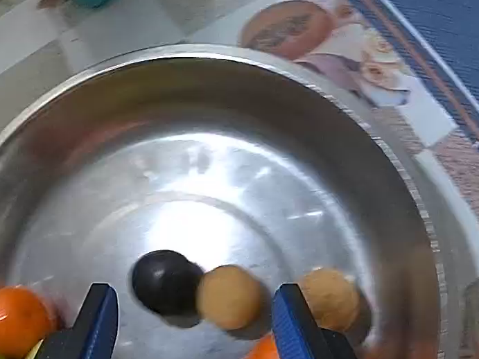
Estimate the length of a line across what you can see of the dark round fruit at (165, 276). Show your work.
Actual size ≈ 2.8 cm
Opposite edges: (157, 313), (172, 250)
Size in the image = √((172 − 157)² + (313 − 250)²) = 65 px
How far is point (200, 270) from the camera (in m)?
0.186
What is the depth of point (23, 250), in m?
0.210
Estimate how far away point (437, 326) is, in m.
0.126
